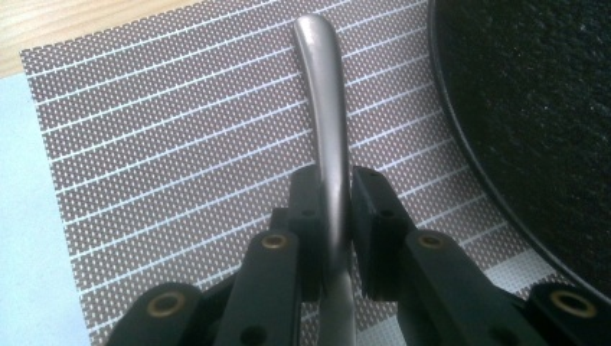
What's the camera depth reading for the spot at pixel (25, 77)?
=> 12.7 cm
Depth reading at the metal utensil handle at (322, 92)? Write N/A for anything that's not in the picture.
=> 11.2 cm
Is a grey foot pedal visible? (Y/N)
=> N
